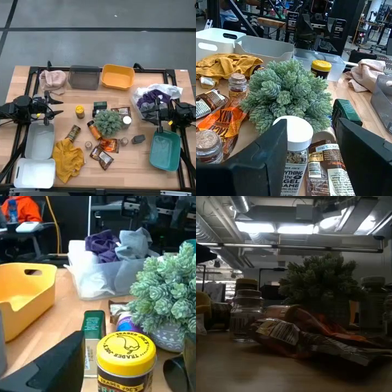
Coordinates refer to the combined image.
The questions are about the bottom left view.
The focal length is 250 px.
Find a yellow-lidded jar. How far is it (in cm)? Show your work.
Location: (125, 383)
Endpoints: (98, 383), (151, 383)
Size in pixels = 151 - 98 = 53 px
Real size ~ 4.4 cm
Depth = focal length * real size / size in pixels = 250 * 4.4 / 53 = 20.8 cm
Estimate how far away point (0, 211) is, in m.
2.480
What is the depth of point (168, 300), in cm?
29.6
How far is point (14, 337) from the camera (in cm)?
42.3
